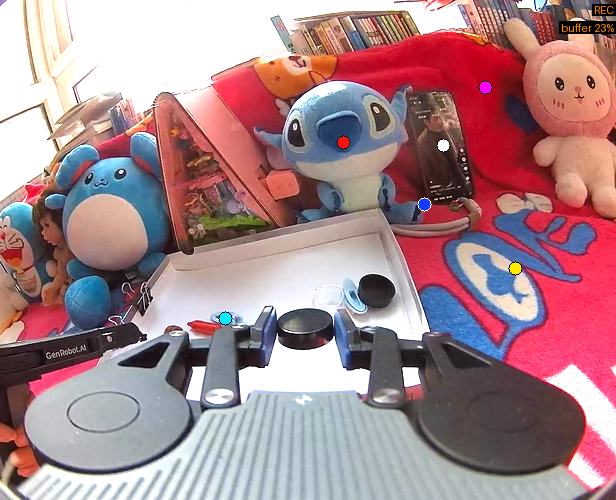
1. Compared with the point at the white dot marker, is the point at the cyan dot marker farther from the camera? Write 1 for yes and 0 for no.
0
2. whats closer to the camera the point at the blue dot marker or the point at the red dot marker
The point at the red dot marker
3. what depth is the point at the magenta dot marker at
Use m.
0.319 meters
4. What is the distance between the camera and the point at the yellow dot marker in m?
0.228 meters
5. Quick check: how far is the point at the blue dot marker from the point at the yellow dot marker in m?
0.171 meters
